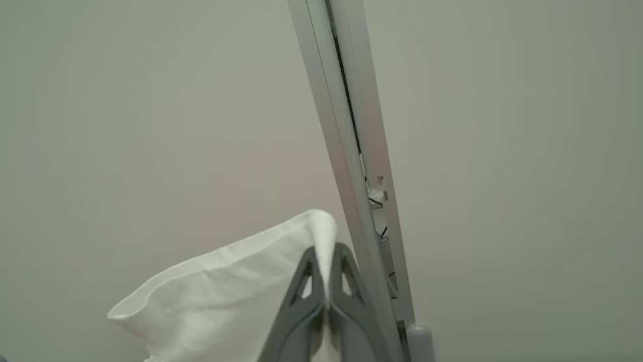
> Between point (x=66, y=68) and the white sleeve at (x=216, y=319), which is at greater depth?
point (x=66, y=68)
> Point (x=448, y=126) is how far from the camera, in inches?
approximately 12.6 inches
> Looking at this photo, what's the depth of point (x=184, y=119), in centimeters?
approximately 37.2 centimeters
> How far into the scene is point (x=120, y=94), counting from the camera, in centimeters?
approximately 37.8 centimeters
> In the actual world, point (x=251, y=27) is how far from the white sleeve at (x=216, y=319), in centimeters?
approximately 25.8 centimeters
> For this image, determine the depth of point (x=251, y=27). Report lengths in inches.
approximately 12.0 inches
